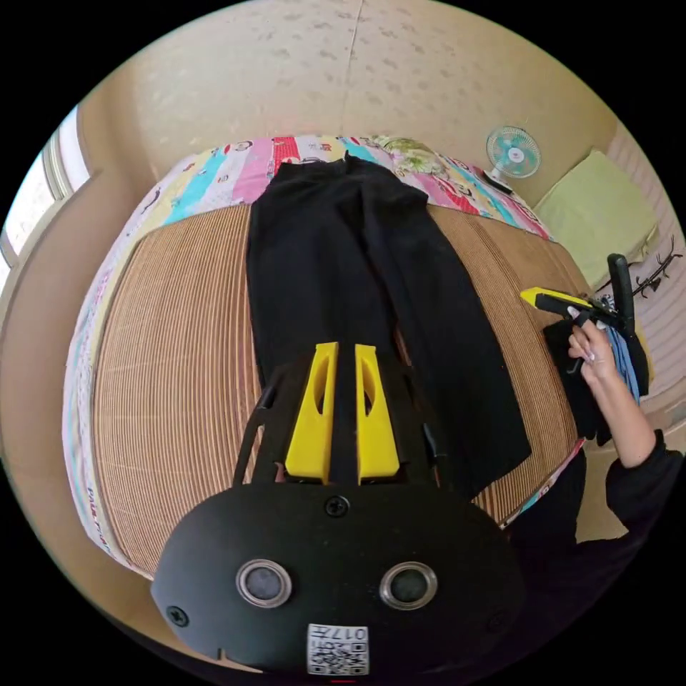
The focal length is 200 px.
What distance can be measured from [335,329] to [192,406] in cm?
21.3

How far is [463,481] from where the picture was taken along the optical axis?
0.682 ft

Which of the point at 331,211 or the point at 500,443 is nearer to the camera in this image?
the point at 500,443

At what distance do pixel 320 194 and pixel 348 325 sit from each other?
0.334m

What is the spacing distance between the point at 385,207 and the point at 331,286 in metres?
0.262

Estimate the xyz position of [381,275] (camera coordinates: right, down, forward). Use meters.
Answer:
(0.055, -0.119, 0.305)

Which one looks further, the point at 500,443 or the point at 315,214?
the point at 315,214

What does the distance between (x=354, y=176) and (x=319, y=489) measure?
0.619 m

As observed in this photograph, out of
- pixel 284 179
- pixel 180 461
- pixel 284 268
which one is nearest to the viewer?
pixel 180 461

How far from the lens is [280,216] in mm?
330

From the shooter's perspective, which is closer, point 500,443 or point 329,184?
point 500,443

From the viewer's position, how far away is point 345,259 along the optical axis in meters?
0.304

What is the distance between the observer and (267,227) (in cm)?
31.7

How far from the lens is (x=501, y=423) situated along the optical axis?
0.245 m

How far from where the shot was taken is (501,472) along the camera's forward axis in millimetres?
213

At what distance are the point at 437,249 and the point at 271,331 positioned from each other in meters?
0.354

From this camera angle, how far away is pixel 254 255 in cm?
29.5

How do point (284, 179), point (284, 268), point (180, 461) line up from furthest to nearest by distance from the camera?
point (284, 179) > point (284, 268) > point (180, 461)

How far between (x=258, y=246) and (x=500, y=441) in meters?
0.504

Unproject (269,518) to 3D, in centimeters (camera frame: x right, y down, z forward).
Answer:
(-2.1, 4.6, 4.2)

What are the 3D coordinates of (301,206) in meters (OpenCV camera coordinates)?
(-0.093, -0.297, 0.347)

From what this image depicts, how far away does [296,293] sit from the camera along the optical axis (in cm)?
27.1

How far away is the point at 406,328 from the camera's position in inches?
10.98
